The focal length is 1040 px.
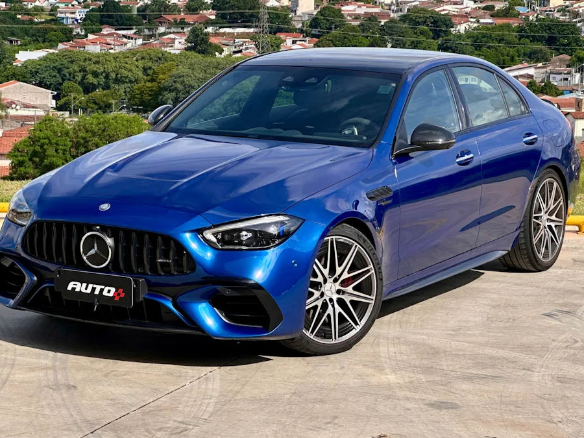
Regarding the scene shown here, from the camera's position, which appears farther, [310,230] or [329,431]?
[310,230]

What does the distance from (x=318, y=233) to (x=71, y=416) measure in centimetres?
140

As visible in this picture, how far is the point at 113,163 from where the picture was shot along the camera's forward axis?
541 centimetres

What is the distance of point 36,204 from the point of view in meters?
5.14

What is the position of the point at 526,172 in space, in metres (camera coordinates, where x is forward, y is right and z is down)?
(6.75, 1.53, -0.30)

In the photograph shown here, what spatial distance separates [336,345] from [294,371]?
338 mm

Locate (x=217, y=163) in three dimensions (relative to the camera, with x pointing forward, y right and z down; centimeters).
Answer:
(525, -37, -28)

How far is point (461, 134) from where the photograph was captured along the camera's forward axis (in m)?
6.16

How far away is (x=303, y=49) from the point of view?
22.7ft

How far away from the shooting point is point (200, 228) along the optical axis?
4.69 metres

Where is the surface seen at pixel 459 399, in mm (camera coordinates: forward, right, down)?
(4530, 731, 786)

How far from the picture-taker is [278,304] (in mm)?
4766

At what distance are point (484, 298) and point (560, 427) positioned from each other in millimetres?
2331

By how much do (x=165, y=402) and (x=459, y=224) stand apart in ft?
7.67

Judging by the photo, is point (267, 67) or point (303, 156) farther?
point (267, 67)

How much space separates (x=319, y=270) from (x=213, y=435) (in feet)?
3.92

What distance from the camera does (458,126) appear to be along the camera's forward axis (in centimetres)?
620

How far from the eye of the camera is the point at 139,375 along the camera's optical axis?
481 centimetres

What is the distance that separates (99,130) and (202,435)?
49.9m

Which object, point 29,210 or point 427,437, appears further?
point 29,210

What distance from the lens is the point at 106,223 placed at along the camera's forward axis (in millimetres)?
4790

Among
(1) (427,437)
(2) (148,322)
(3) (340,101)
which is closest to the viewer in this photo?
(1) (427,437)

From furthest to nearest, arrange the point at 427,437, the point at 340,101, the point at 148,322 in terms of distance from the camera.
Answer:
1. the point at 340,101
2. the point at 148,322
3. the point at 427,437
